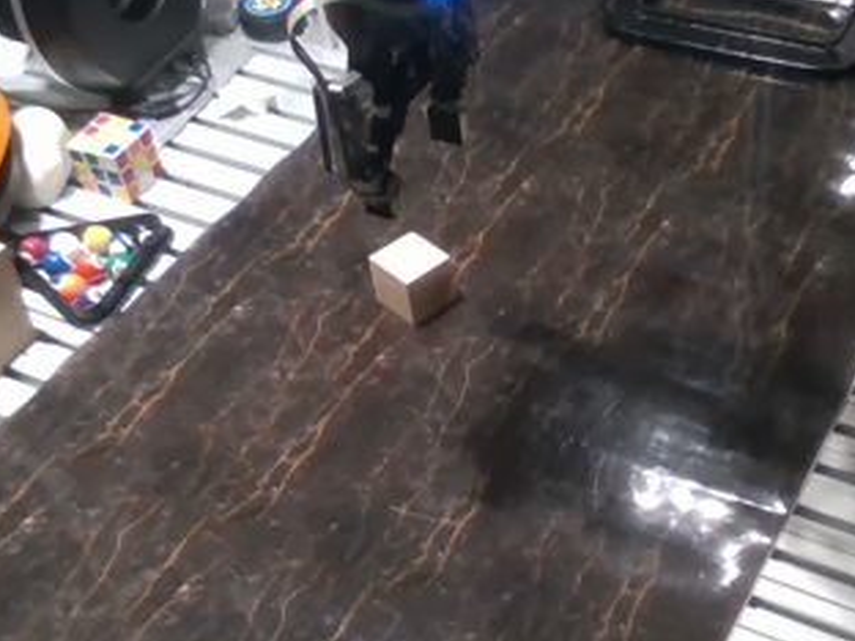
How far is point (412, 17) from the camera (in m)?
0.717
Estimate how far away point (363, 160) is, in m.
0.752
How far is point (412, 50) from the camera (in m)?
0.765
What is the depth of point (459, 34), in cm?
81.5
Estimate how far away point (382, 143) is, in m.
0.767
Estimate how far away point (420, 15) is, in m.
0.720
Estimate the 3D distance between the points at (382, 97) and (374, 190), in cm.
5.9
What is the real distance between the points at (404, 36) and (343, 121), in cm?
6.0
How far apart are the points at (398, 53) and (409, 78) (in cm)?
1.5
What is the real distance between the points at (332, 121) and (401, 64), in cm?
5.6
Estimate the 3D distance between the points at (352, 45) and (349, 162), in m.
0.067
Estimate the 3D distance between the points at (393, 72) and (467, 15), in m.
0.084
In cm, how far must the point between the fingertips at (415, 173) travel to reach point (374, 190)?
5.9
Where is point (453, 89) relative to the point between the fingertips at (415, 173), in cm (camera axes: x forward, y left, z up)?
-0.5, -2.6, 5.5
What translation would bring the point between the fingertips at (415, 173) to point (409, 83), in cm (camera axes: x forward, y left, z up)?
-7.8, -0.7, 3.8
